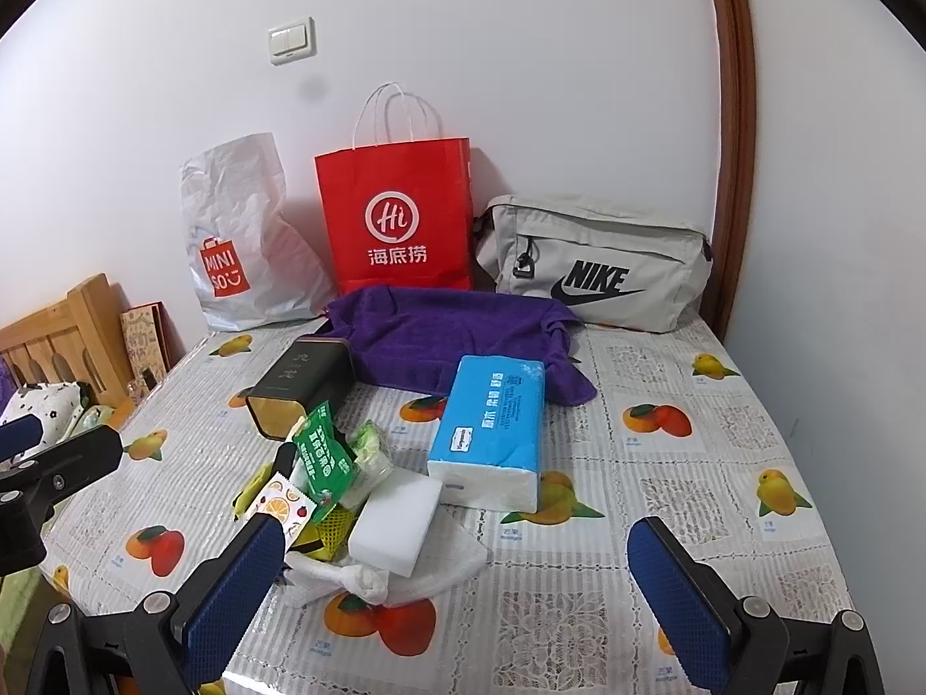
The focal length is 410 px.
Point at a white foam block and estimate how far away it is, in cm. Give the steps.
Location: (395, 519)
Endpoints: (363, 507), (426, 531)
Size in the image = sqrt((426 - 363)^2 + (531 - 507)^2) = 67 px
Real size: about 5.1 cm
Depth = focal length * real size / size in the image = 410 * 5.1 / 67 = 31.2 cm
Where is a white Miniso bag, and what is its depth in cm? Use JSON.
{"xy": [256, 273], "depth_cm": 55.3}
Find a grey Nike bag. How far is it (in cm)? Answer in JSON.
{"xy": [621, 267], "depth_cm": 53.2}
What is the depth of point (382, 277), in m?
0.642
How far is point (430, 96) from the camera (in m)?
0.548
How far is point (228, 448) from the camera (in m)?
0.411
